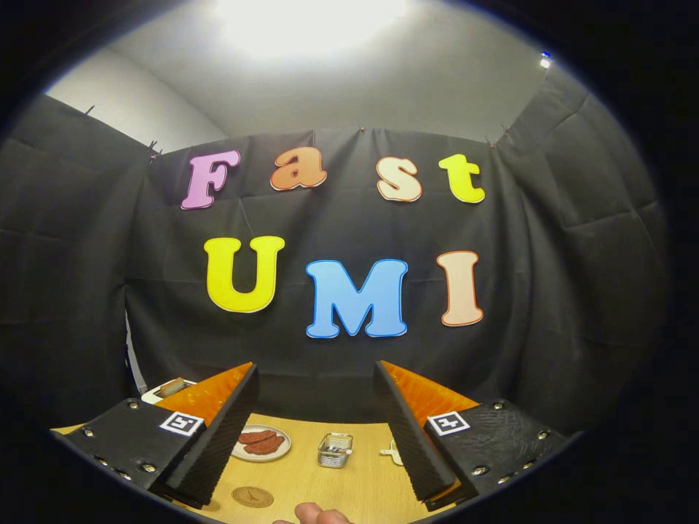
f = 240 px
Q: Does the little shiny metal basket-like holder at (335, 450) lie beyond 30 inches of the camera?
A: no
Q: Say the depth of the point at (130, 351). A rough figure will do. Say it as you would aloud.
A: twenty-nine inches
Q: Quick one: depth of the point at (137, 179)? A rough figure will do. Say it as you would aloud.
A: thirty-three inches
